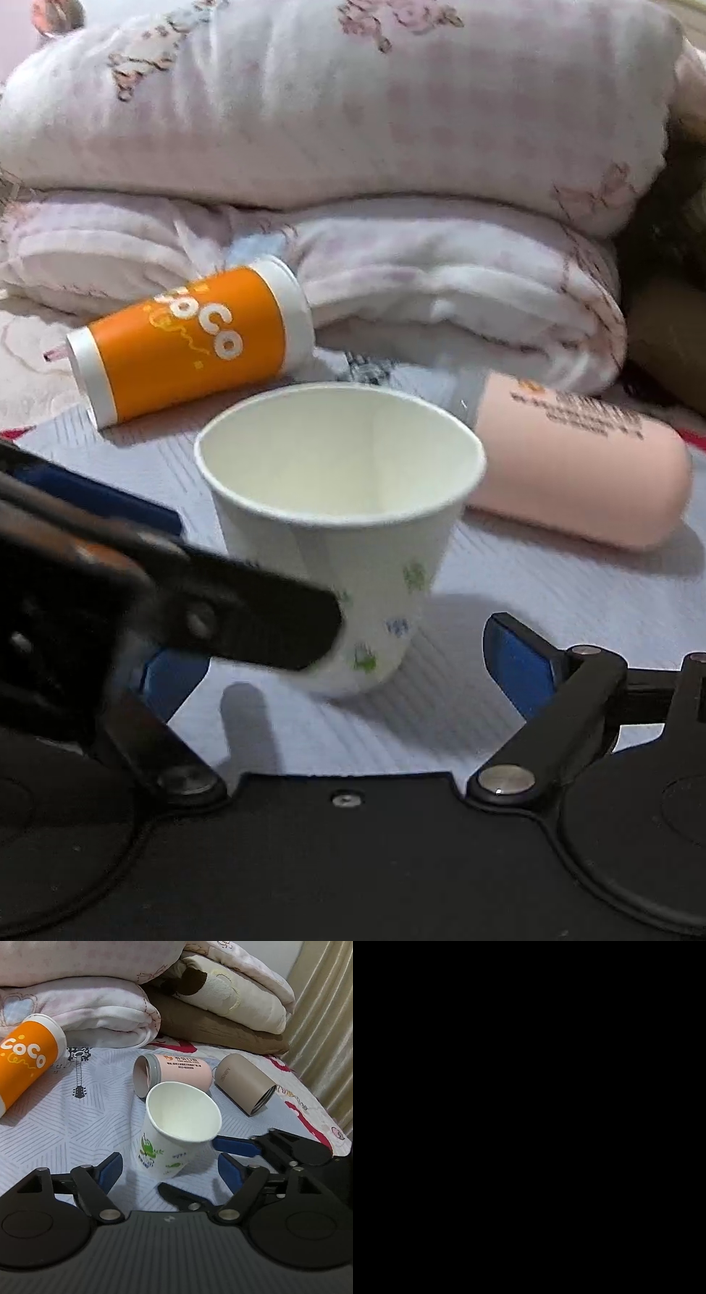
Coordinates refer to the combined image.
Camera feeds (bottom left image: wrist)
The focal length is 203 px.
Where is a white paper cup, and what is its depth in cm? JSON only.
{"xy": [166, 1142], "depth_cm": 15.0}
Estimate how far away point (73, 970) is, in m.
0.243
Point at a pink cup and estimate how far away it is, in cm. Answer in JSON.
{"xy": [174, 1074], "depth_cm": 26.1}
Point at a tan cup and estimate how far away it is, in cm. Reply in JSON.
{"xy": [244, 1085], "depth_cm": 32.6}
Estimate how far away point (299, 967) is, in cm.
89.6
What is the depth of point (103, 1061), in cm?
31.2
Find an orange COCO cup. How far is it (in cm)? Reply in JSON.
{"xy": [16, 1069], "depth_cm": 17.0}
